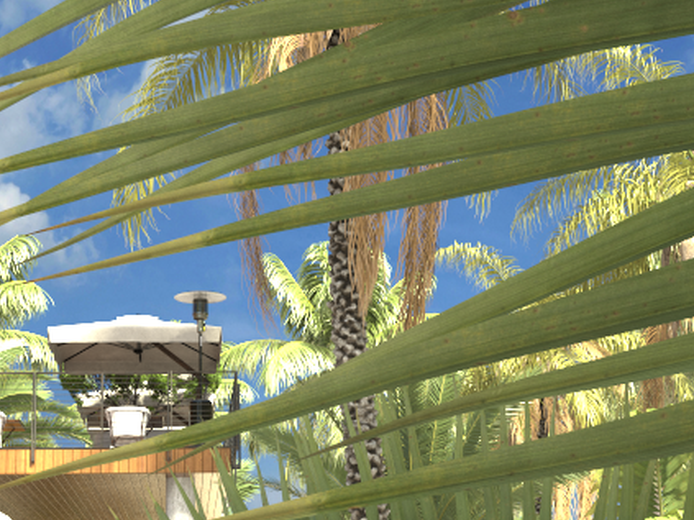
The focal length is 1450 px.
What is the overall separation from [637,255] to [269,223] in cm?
9

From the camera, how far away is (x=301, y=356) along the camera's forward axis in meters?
45.4

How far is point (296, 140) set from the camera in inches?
14.5

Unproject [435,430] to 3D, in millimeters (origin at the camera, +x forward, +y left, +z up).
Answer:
(17364, -1059, -2046)

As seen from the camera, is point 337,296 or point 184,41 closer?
point 184,41

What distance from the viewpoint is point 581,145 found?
0.87 feet

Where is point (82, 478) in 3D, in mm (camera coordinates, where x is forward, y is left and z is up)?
(18542, 3410, -2816)

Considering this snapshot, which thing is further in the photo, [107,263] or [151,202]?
[107,263]

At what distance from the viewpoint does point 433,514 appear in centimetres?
110

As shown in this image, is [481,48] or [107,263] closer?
[107,263]

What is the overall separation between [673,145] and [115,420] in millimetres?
19890

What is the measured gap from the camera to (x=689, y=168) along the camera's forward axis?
1715 centimetres

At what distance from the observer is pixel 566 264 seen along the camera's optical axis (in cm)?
31

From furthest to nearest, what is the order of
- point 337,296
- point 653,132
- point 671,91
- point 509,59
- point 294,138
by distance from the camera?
point 337,296 → point 294,138 → point 509,59 → point 653,132 → point 671,91

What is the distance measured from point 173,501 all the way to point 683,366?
61.6ft

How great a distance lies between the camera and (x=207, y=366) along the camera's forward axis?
879 inches

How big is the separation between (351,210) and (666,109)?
0.18 ft

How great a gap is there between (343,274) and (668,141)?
1544 centimetres

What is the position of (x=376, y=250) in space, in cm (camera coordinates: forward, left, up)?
(1484, -30, 9)

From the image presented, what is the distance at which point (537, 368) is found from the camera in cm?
1896

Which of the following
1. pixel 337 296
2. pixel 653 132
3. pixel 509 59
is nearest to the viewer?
pixel 653 132

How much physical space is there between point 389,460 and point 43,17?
2.51 ft

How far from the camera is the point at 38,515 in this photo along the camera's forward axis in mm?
23324
